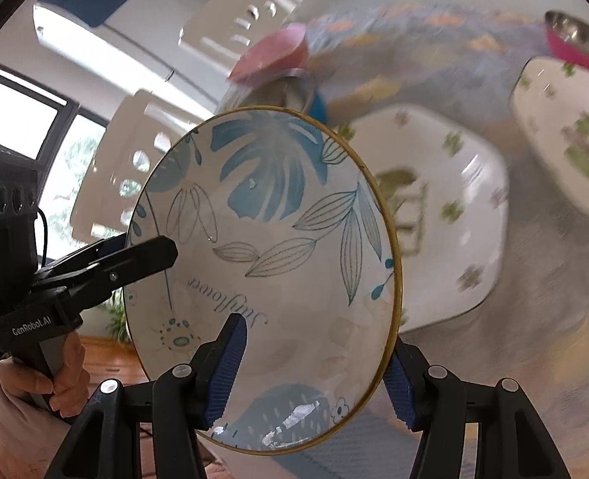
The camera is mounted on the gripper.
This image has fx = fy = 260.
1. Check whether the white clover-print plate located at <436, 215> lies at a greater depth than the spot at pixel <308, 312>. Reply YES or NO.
YES
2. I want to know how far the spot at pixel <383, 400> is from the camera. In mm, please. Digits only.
158
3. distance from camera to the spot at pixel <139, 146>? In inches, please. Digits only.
17.9
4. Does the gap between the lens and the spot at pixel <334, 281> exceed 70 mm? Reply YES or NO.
YES
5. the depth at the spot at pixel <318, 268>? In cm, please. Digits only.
13.2
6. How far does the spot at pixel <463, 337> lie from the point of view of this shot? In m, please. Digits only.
0.148
